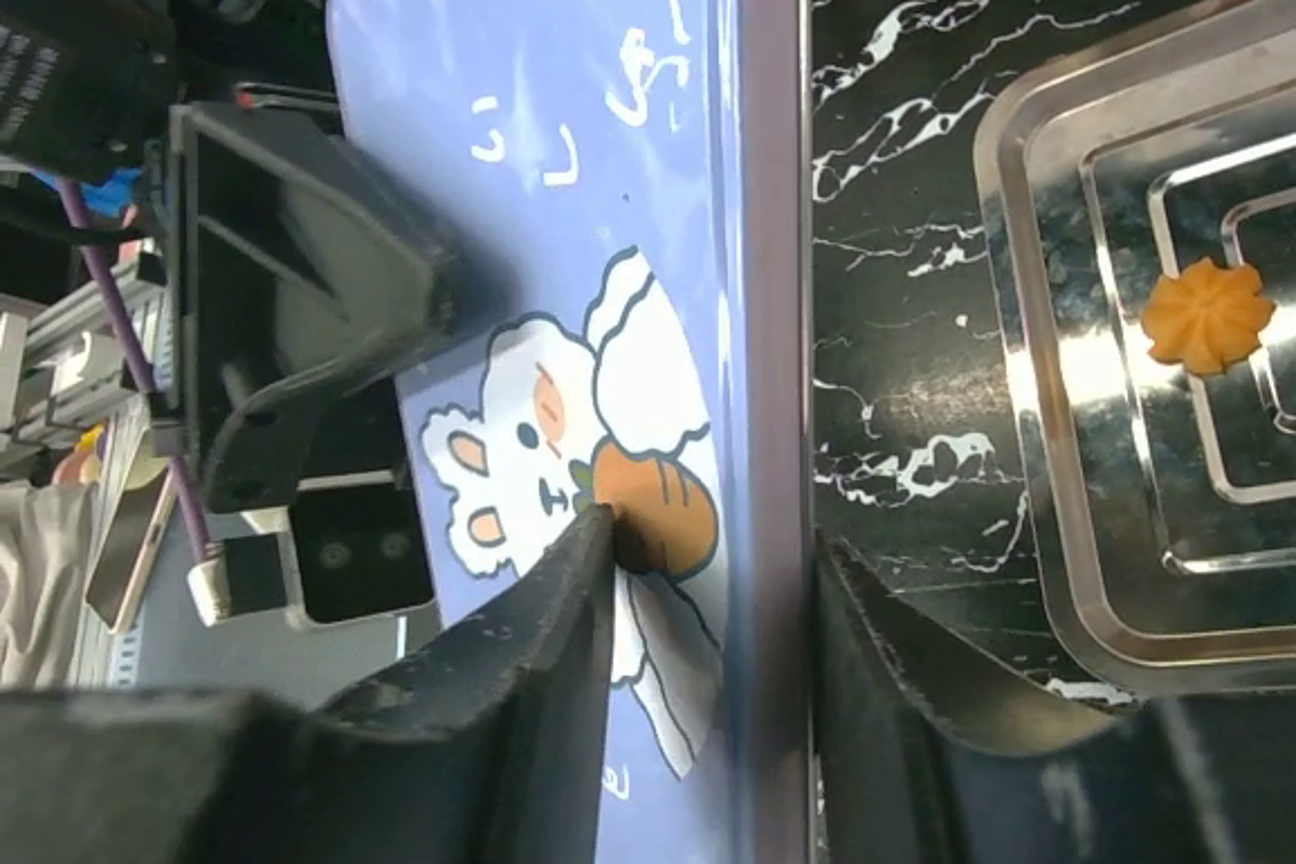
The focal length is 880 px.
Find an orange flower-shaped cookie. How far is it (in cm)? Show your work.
Location: (1205, 317)
Endpoints: (1186, 267), (1227, 366)
Apparent size = sqrt((1227 - 1186)^2 + (366 - 267)^2) = 107 px
Real size ≈ 4.0 cm
Depth = focal length * real size / apparent size = 880 * 4.0 / 107 = 32.9 cm
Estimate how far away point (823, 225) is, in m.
0.433
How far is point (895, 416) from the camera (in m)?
0.391
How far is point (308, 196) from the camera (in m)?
0.167
